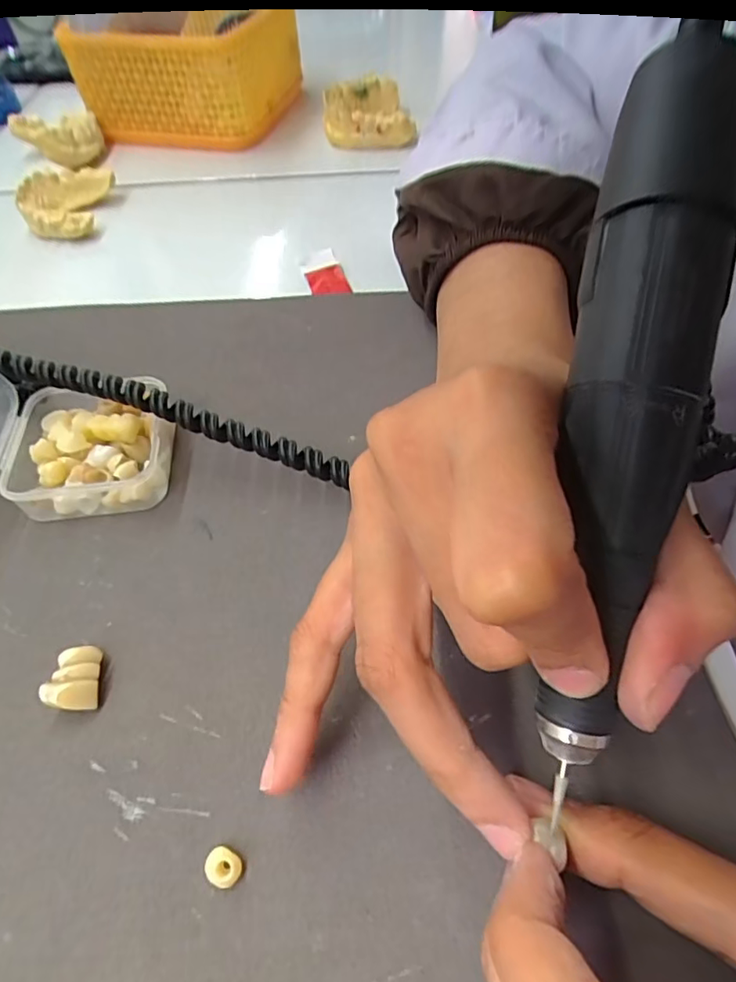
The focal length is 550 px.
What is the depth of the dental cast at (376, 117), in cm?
38.5
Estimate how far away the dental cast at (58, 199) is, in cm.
33.2
